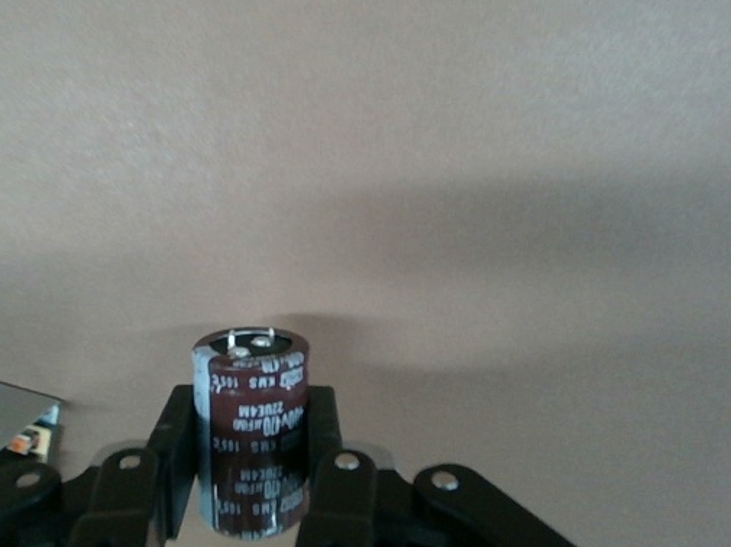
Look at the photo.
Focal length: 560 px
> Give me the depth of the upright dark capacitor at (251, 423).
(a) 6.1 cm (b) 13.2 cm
b
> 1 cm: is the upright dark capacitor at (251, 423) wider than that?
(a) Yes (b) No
a
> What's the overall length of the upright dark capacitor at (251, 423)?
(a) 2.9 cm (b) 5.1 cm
b
